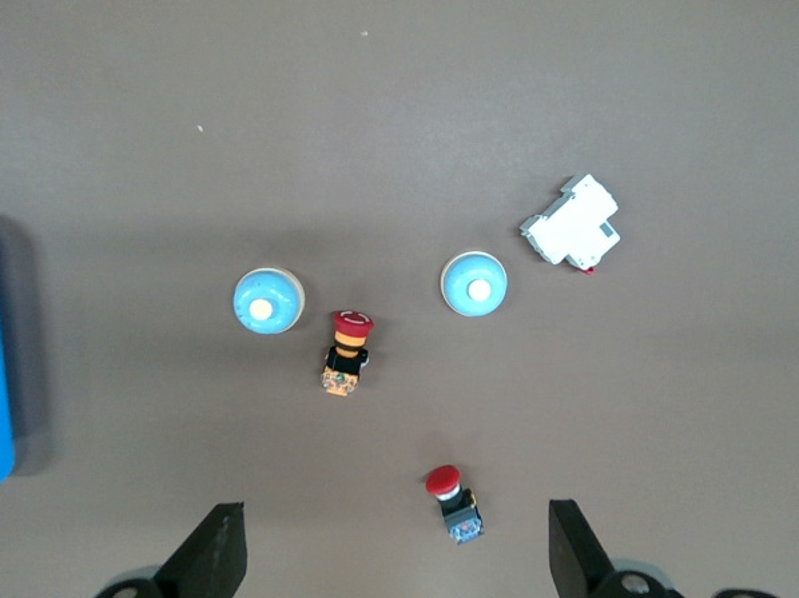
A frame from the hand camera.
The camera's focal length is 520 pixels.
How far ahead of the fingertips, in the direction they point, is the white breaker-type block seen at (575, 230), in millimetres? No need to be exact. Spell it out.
Three hundred eighteen millimetres

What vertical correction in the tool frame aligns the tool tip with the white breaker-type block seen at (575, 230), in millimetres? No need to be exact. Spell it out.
Up by one hundred seven millimetres

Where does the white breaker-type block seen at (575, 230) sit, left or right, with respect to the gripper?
Right

